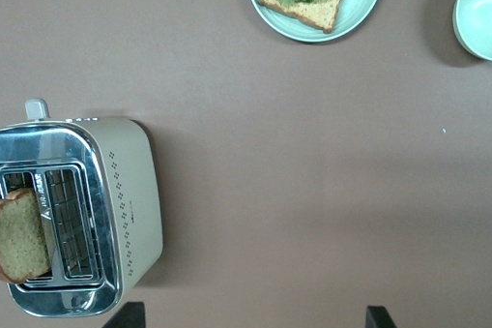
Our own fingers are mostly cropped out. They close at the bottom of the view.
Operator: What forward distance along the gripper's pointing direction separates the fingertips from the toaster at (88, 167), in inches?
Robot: 11.2 inches
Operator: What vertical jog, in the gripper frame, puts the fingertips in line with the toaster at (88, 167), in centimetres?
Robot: Up 5.7 centimetres
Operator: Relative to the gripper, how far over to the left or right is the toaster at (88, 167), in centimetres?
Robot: Left 21.8 centimetres
